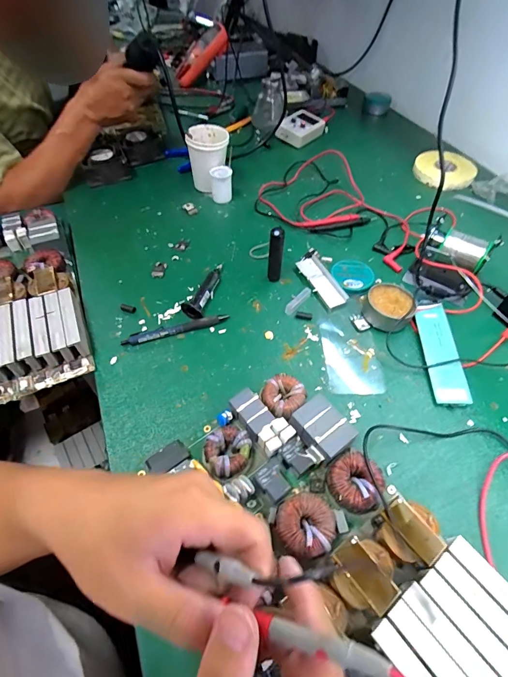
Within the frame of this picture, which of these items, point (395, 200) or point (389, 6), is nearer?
point (395, 200)

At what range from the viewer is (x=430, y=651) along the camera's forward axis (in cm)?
26.0

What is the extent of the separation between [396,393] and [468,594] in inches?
7.63

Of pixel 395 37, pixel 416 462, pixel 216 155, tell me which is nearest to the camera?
pixel 416 462

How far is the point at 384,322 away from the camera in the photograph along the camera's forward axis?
46.7 centimetres

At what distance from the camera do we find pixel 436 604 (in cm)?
27.4

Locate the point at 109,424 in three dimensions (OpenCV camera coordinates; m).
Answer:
(-0.158, 0.094, 0.390)

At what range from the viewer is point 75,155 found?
62.0cm

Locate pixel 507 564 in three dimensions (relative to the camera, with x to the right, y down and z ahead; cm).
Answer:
(22.5, 20.1, 31.7)

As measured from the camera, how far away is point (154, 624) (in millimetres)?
176

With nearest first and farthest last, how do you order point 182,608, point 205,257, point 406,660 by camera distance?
point 182,608 < point 406,660 < point 205,257

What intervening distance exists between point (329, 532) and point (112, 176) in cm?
67.2

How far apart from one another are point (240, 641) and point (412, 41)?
1.20 metres

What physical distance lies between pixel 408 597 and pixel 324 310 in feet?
1.06

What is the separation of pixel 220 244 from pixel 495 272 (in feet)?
1.39

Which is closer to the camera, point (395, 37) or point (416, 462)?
point (416, 462)

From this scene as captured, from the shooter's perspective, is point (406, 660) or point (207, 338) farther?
point (207, 338)

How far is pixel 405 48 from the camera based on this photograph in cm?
89.7

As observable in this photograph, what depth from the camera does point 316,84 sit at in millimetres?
874

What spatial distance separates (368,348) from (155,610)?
362 mm

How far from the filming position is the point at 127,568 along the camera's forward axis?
18.1cm

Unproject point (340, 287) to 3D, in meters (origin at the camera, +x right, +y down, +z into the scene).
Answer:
(0.124, -0.073, 0.510)

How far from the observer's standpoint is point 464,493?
353 mm
